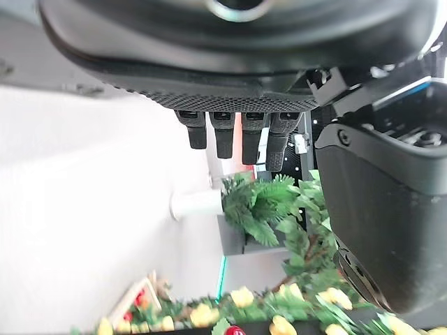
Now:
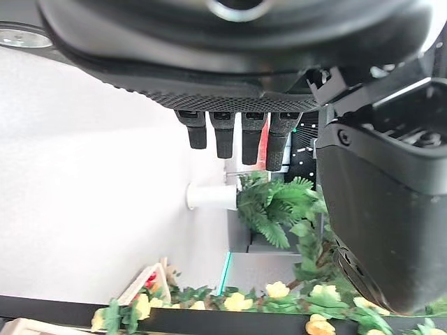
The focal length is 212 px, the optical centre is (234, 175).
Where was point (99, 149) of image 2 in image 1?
[68, 169]
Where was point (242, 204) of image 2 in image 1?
[228, 208]
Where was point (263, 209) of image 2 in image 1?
[249, 210]
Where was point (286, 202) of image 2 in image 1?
[270, 200]
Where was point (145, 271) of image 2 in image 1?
[132, 288]
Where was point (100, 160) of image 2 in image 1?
[70, 180]
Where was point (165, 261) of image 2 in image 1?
[153, 276]
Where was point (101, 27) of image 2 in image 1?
on the gripper
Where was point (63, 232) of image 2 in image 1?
[35, 260]
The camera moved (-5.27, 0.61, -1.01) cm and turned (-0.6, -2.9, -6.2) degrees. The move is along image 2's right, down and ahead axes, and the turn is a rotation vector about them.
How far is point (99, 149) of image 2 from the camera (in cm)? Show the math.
Match in image 1: (68, 169)
Lens distortion: small
With the camera's turn undone = (68, 169) rotated by (0.6, 2.9, 6.2) degrees = (86, 150)
Parallax in x = 86 − 99 = -13 px
Pixels from centre = 86 − 234 = -148 px
Depth = (focal length × move right − pixels from centre × move ahead) ÷ parallax = (212 × (-5.27) − (-148) × (-1.01)) ÷ (-13) = (-1117.24 − 149.48) ÷ (-13) = -1266.72 ÷ (-13) = 97.4 cm
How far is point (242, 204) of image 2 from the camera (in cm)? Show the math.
Match in image 1: (228, 208)
Lens distortion: small
With the camera's turn undone = (228, 208) rotated by (0.6, 2.9, 6.2) degrees = (235, 205)
Parallax in x = 235 − 242 = -7 px, too small to triangulate
Estimated depth ≈ 148.9 cm
